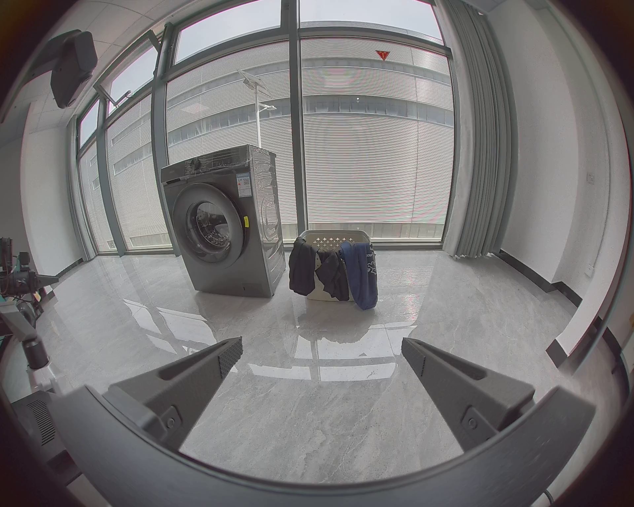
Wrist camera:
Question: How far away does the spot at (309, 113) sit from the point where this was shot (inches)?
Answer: I'd say 46.9 inches.

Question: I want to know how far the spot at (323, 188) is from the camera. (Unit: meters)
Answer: Estimated at 1.473 meters.

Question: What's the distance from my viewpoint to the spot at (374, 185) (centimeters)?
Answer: 144.0 centimeters, roughly.

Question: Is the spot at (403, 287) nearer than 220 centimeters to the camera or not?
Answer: Yep

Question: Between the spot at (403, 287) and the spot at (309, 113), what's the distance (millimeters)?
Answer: About 1537 millimeters.

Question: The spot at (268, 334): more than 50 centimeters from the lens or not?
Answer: Yep

